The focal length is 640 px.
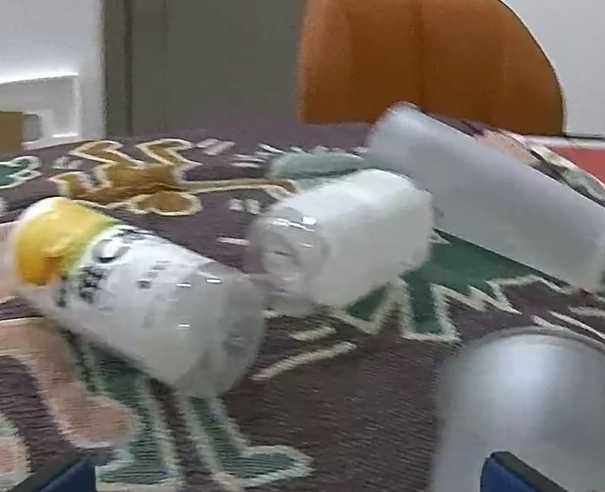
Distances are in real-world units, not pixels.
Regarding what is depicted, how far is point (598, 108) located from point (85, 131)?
132.3cm

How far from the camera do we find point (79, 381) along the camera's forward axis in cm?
28.9

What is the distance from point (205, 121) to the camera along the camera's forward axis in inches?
72.67

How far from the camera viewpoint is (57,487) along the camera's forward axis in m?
0.113

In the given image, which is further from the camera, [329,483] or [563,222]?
[563,222]

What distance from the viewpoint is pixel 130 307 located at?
268 mm

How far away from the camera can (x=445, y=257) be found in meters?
0.421

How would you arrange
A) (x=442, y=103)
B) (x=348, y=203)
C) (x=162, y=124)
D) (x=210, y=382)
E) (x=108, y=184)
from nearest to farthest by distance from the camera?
(x=210, y=382) → (x=348, y=203) → (x=108, y=184) → (x=442, y=103) → (x=162, y=124)

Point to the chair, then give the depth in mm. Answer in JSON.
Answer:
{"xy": [426, 51], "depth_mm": 956}

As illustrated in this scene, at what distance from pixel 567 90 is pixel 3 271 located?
4.046ft

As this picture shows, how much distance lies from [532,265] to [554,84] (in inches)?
25.97

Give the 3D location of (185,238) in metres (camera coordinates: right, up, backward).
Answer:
(-0.077, 0.006, -0.416)

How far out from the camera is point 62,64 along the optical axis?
1608 mm

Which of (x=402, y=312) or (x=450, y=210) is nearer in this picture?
(x=402, y=312)

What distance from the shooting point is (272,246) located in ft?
1.105

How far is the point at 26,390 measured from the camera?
278mm

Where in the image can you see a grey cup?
(533, 420)

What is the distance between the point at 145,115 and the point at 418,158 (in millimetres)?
1460

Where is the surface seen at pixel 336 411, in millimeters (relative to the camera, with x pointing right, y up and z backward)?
(16, -76, -289)
